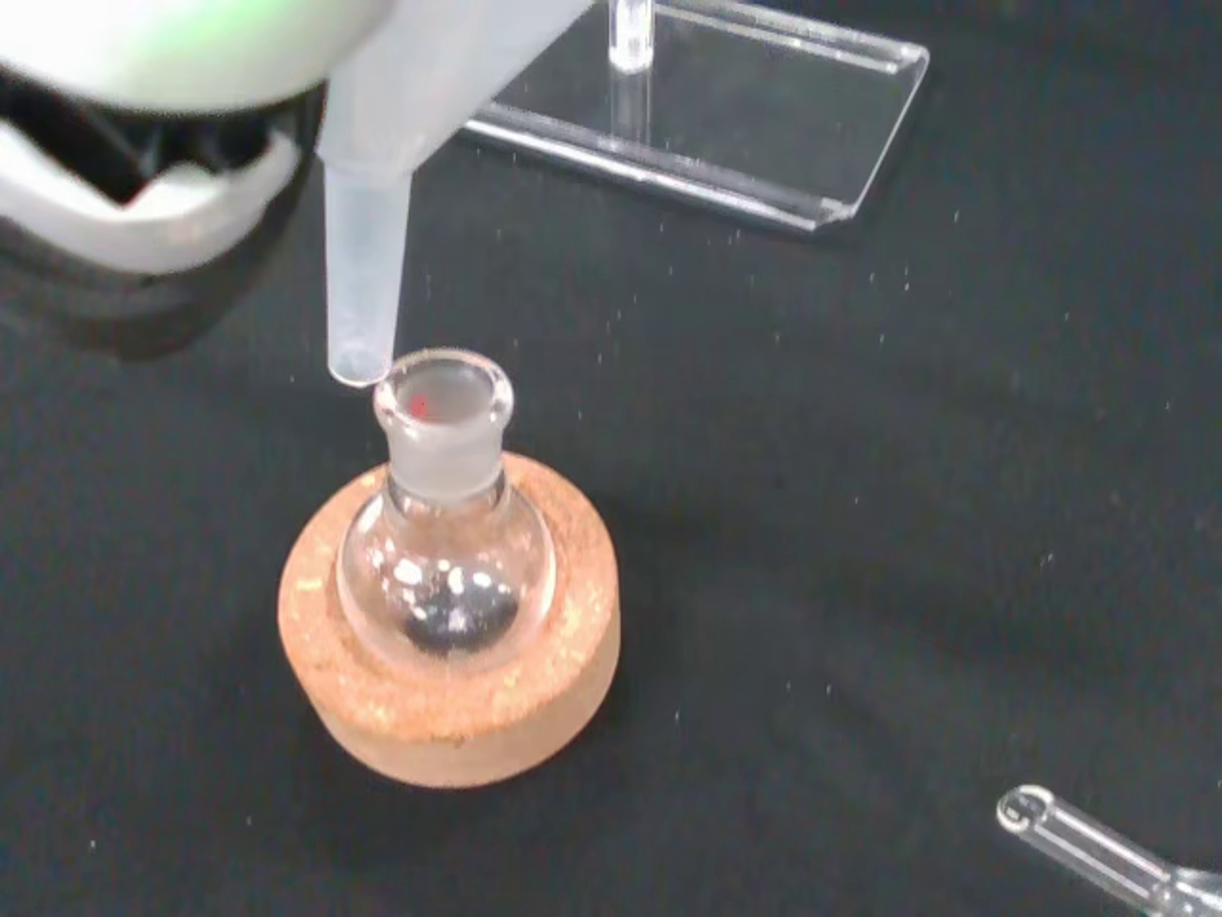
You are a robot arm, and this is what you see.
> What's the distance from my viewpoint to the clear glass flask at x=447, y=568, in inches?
It's 10.0 in away.
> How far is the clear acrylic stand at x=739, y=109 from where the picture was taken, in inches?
Approximately 16.5 in.
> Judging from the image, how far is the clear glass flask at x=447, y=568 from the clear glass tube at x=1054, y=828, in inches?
Approximately 5.9 in.
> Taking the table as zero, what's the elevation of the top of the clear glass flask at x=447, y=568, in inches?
It reaches 3.6 in.
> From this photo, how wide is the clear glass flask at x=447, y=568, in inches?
1.6 in, roughly.
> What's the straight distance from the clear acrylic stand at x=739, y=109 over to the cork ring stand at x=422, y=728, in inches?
About 10.3 in, straight-line.
